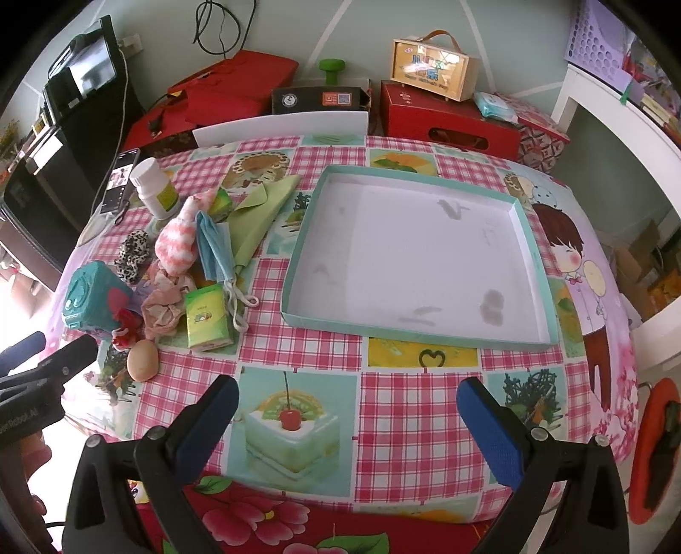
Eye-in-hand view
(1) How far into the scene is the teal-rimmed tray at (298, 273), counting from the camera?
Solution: 278 millimeters.
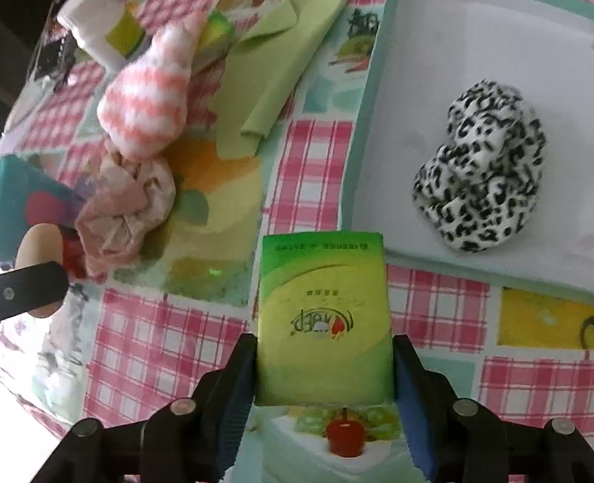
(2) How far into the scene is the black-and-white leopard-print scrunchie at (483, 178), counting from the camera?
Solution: 130 millimeters.
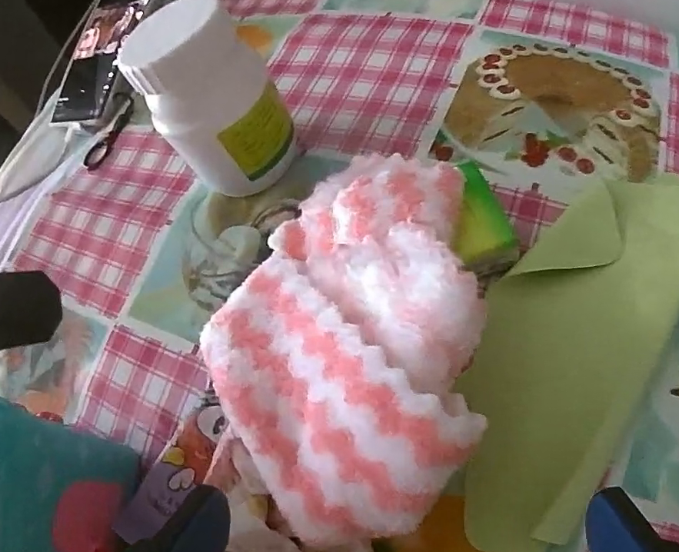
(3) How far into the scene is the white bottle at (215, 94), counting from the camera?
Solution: 186 millimeters.
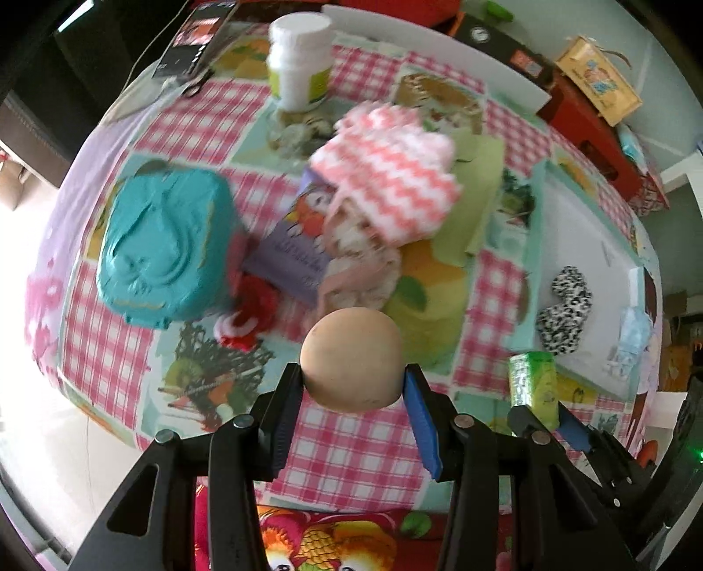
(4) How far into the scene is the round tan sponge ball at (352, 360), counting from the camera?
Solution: 105 millimeters.
